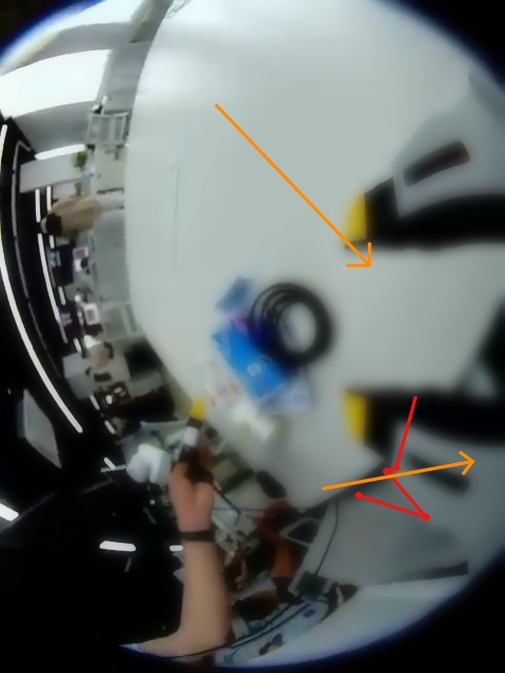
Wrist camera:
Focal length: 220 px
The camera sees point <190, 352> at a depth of 59.7 cm.
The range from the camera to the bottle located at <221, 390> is 42.6 cm.
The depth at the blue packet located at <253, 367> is 33.9 cm.
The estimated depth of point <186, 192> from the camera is 38.8 cm.
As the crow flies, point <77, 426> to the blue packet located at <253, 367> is 496.8 cm.
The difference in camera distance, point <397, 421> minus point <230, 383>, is -36.8 cm.
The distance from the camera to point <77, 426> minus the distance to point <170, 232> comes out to 276.3 cm.
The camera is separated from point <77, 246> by 241.3 cm.
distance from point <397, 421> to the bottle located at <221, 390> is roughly 39.3 cm
